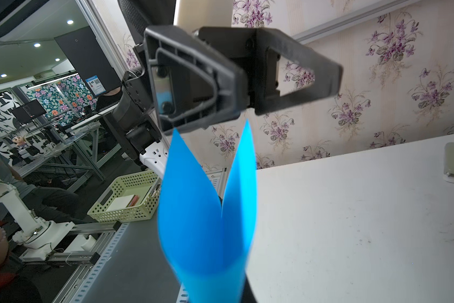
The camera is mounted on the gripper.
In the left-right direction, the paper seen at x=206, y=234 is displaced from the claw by 5 millimeters to the left.
